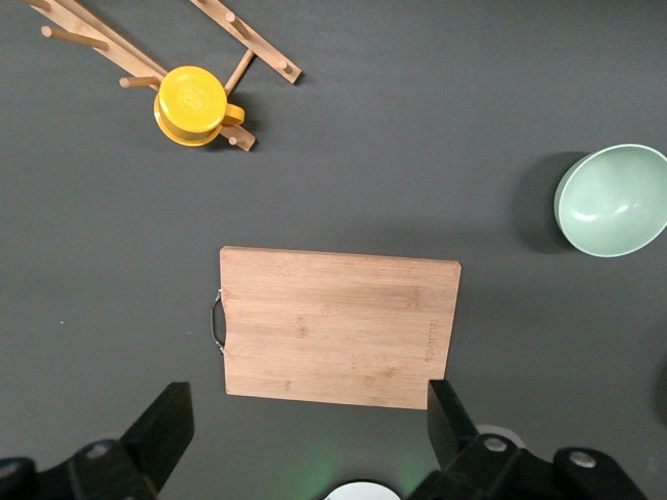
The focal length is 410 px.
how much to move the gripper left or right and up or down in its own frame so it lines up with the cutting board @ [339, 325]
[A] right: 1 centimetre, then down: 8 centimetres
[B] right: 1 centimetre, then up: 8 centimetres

A

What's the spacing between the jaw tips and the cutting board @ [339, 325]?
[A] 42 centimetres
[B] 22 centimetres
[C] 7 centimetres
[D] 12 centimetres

A

